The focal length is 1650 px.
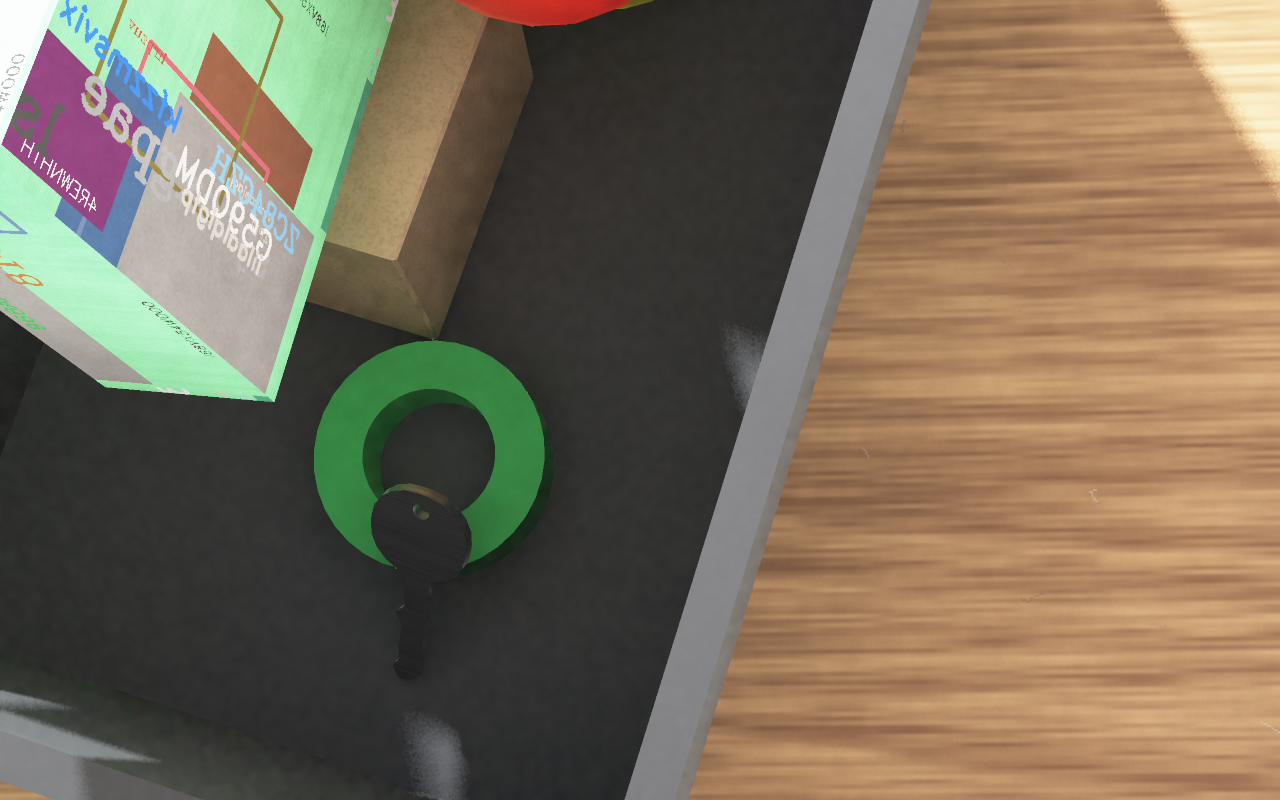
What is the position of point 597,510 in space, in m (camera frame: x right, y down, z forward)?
(-0.010, 0.027, 0.408)

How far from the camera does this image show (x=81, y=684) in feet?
1.295

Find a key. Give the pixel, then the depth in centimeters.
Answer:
(419, 557), 37.9 centimeters

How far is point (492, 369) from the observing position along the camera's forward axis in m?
0.396

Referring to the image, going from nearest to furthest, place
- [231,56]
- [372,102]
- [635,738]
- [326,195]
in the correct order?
[231,56]
[326,195]
[372,102]
[635,738]

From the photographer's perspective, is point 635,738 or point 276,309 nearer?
point 276,309

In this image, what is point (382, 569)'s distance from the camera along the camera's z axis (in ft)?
1.341

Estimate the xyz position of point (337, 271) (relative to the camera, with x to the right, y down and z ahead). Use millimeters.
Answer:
(-69, -29, 378)

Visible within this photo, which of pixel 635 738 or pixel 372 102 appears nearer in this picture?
pixel 372 102

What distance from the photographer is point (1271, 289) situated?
0.409 meters

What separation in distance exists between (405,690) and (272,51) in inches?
6.58

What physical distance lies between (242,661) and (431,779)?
2.18 inches

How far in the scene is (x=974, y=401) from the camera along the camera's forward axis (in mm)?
409

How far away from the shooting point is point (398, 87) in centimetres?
36.6

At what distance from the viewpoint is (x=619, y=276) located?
16.46 inches

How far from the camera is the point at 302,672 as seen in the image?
40.5 cm

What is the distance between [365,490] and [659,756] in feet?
0.449

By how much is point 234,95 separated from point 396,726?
0.171 metres
